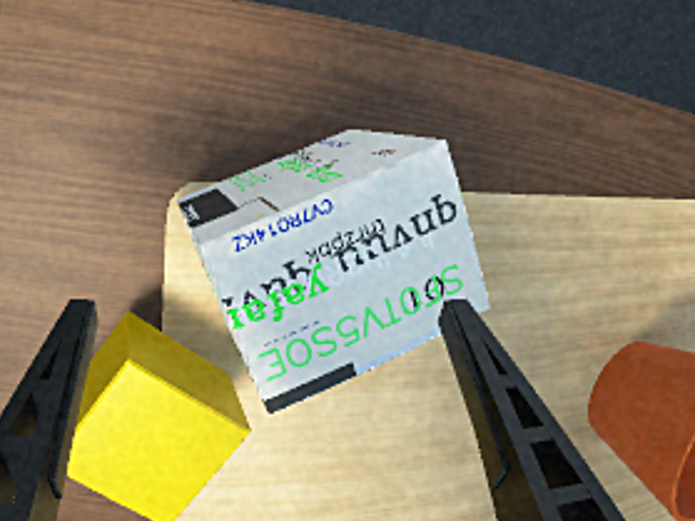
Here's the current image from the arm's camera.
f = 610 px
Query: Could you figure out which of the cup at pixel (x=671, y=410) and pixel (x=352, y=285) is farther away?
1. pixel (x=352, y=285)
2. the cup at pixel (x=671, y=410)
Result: 2. the cup at pixel (x=671, y=410)
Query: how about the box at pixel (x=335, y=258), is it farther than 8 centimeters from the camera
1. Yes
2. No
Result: 1. Yes
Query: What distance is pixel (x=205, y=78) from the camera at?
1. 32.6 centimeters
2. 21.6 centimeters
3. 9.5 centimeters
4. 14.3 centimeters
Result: 2. 21.6 centimeters
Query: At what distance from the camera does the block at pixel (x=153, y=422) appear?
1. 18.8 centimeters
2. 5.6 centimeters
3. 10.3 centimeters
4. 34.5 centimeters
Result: 1. 18.8 centimeters
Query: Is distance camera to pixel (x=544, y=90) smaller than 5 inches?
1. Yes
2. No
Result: 2. No
